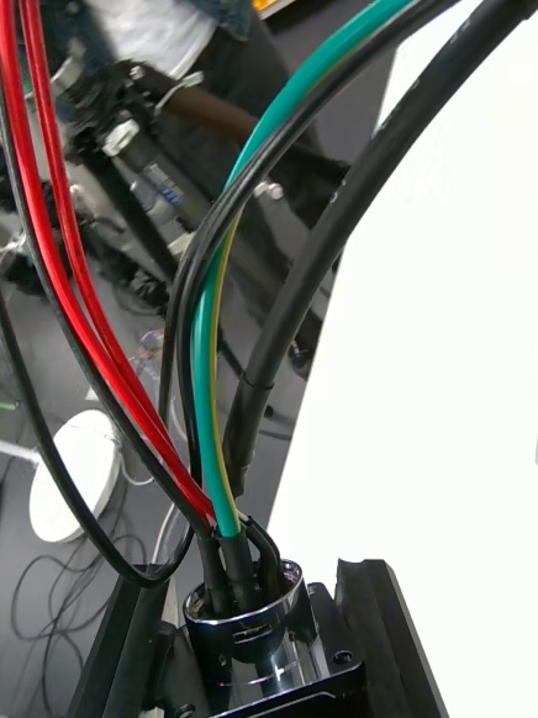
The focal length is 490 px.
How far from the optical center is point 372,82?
2.03 meters

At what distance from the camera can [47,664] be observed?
1.79 m

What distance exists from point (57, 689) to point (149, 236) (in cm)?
174.3

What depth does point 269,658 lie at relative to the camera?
8.8cm

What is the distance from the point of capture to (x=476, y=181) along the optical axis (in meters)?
0.53

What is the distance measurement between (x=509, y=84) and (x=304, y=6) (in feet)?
8.69

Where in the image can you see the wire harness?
[204,373]

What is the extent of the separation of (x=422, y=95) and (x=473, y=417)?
0.39 metres

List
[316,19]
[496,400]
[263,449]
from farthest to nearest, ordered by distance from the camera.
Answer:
[316,19] → [263,449] → [496,400]

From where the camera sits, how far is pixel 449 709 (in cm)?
34.1

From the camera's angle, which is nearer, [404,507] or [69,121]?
[404,507]

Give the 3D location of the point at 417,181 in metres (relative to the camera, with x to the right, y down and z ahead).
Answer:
(0.179, -0.213, 0.580)

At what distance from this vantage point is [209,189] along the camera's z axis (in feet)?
2.34

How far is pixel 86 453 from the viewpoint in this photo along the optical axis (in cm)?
214.7

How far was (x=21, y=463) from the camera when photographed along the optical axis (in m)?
2.55

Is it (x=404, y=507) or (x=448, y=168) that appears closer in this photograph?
(x=404, y=507)

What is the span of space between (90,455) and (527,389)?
6.639ft

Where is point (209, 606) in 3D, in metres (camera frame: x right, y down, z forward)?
(-0.012, 0.049, 0.095)
